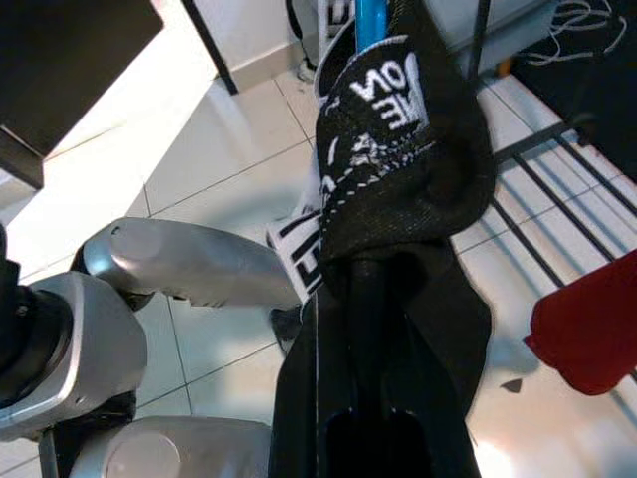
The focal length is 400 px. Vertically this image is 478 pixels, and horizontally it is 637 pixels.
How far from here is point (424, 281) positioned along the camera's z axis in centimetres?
9.2

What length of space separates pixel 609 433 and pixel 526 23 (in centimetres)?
88.2

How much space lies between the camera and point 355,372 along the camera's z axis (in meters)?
0.07

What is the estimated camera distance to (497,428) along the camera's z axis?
72.6 cm

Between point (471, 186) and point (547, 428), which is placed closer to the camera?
point (471, 186)

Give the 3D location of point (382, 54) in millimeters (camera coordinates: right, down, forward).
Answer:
(14, -40, 89)

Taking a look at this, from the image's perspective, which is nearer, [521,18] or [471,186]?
[471,186]

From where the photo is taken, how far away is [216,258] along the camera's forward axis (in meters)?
0.44

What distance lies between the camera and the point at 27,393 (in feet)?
0.91

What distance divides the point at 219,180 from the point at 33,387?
1.02 metres

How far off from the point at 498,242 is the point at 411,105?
88.0cm

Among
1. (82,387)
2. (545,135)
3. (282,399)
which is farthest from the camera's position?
(545,135)

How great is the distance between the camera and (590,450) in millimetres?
679

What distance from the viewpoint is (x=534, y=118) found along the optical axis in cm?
102.5

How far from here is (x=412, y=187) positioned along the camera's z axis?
8.4 cm

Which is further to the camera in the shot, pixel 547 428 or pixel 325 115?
pixel 547 428

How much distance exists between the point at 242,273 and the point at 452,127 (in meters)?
0.40

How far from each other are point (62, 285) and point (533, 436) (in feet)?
2.54

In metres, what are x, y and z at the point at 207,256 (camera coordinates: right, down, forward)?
(-0.119, 0.025, 0.431)

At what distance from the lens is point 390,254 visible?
79mm

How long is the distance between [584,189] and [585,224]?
88 millimetres

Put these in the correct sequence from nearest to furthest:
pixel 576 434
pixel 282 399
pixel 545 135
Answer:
1. pixel 282 399
2. pixel 576 434
3. pixel 545 135

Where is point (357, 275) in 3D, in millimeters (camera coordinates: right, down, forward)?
(8, 8, 78)
